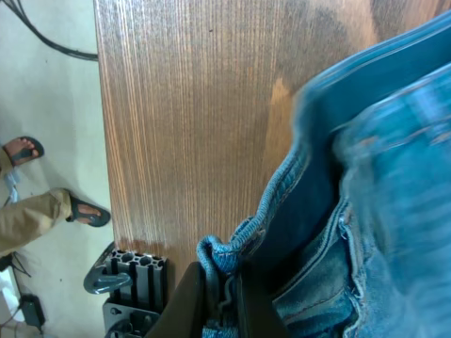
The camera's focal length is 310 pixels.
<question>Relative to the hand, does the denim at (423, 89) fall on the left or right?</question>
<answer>right</answer>
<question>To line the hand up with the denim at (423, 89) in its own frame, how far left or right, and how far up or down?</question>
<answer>12.8 cm to the right, then 3.3 cm up</answer>
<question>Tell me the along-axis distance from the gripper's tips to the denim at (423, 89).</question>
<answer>12.6 cm</answer>
